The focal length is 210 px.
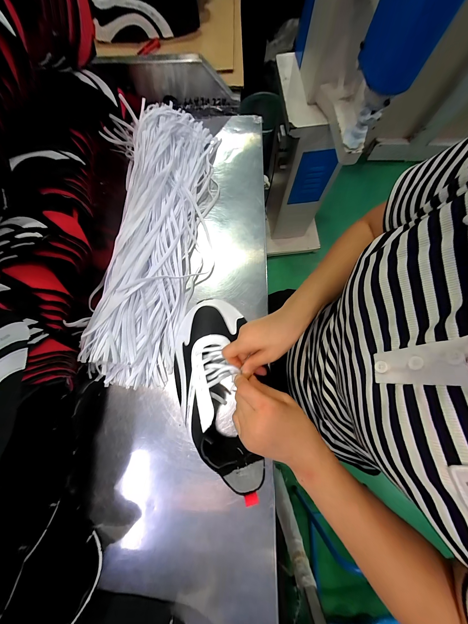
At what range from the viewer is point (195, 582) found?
329 mm

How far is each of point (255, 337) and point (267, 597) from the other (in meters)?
0.389

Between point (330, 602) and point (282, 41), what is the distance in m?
2.626

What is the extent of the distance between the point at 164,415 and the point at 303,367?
0.861 feet

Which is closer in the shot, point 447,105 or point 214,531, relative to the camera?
point 214,531

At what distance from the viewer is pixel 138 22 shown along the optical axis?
0.482 metres

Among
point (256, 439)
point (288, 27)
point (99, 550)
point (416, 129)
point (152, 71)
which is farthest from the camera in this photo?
point (416, 129)

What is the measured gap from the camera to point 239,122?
1.631 feet

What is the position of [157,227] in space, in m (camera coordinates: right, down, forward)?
(-0.136, -0.149, 0.378)

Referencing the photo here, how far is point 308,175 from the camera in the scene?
79.4 cm

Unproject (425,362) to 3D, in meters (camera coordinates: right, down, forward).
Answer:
(0.151, 0.040, 0.168)

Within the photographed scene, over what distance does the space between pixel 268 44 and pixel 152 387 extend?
1.568m

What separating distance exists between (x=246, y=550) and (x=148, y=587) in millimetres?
156

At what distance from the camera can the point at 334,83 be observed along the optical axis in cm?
57.5

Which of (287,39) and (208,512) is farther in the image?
(287,39)

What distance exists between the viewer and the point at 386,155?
130.1 centimetres

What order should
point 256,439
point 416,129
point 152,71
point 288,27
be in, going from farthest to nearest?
point 416,129
point 288,27
point 152,71
point 256,439

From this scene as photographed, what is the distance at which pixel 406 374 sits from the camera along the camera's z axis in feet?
0.587

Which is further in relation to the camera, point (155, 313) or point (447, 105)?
point (447, 105)

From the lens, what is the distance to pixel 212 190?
44.7 centimetres

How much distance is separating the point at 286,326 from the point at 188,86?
1.923ft

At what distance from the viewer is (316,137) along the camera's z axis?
64.8 centimetres

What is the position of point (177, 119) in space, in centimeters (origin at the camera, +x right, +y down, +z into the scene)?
(-11.1, -37.7, 41.8)
